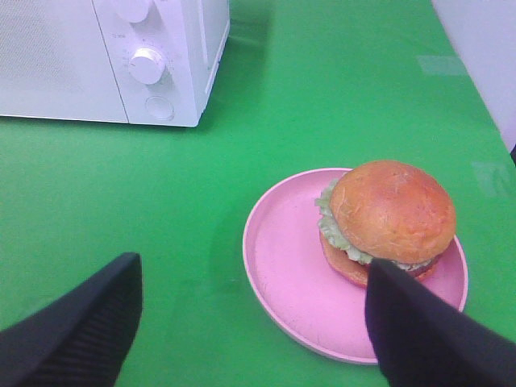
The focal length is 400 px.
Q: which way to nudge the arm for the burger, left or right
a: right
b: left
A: a: right
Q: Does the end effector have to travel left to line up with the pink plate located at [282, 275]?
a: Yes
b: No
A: b: No
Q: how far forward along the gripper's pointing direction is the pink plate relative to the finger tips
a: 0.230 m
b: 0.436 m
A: a: 0.230 m
